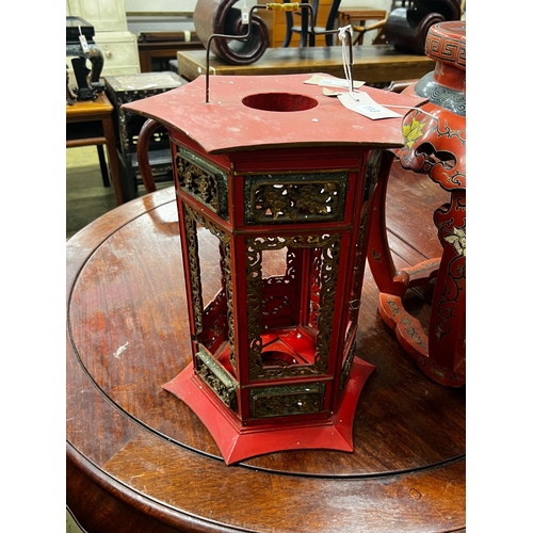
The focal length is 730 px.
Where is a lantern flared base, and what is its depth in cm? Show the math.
Location: (272, 432)
Endpoints: (163, 387), (353, 423)
Size in pixels = sqrt((353 - 163)^2 + (423 - 387)^2) = 193 px
Real size: about 25.1 cm
Distance from the camera = focal length * real size / size in pixels = 730 * 25.1 / 193 = 94.9 cm
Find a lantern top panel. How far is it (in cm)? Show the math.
Location: (272, 114)
Endpoints: (123, 106), (421, 103)
Size in pixels = sqrt((421 - 123)^2 + (106 - 103)^2) = 298 px
Real size: about 33.2 cm
Distance from the camera = focal length * real size / size in pixels = 730 * 33.2 / 298 = 81.3 cm
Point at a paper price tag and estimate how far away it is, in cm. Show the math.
Location: (366, 106)
Endpoints: (338, 96), (400, 117)
Size in pixels = sqrt((400 - 338)^2 + (117 - 96)^2) = 65 px
Real size: about 7.7 cm
Distance from the camera = focal length * real size / size in pixels = 730 * 7.7 / 65 = 86.5 cm
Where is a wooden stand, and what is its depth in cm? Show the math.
Location: (316, 62)
Endpoints: (179, 64), (433, 64)
Size in pixels = 433 - 179 = 254 px
Real size: about 76.5 cm
Distance from the camera = focal length * real size / size in pixels = 730 * 76.5 / 254 = 219.9 cm
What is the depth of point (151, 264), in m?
1.29
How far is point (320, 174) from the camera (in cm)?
78.2
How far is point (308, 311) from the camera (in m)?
1.12
